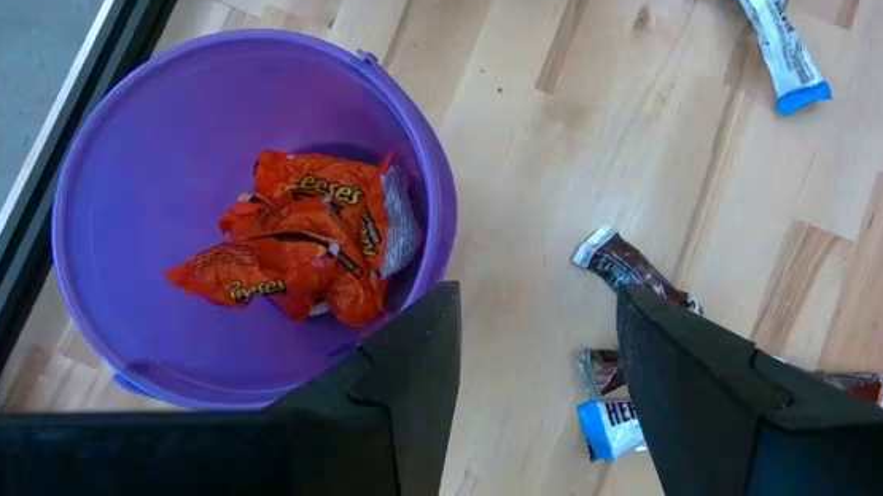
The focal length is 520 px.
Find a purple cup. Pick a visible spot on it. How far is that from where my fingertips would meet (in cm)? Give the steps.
Where the fingertips would meet: pixel (542, 304), depth ≈ 11.0 cm
Purple cup: pixel (244, 93), depth ≈ 23.5 cm
Forward = object depth − fingertip depth = 23.5 − 11.0 = 12.5 cm
Right of the fingertips ≈ -12.5 cm
Down from the fingertips ≈ -7.5 cm
Total distance = √(forward² + right² + down²) = √(12.5² + (-12.5)² + (-7.5)²) = 19.2 cm
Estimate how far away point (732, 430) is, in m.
0.064
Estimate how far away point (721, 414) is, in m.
0.067
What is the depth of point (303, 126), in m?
0.284
